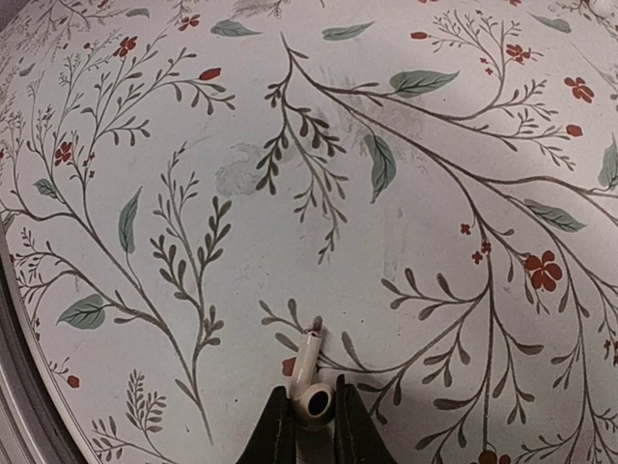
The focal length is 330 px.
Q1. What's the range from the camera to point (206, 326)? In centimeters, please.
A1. Approx. 10.9 cm

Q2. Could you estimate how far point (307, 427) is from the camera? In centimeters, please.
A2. Approx. 6.9 cm

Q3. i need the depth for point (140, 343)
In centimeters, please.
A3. Approx. 11.0 cm

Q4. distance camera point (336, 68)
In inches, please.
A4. Approx. 5.1 in

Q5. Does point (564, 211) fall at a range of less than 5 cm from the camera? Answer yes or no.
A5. No

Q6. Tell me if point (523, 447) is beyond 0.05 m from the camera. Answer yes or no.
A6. Yes

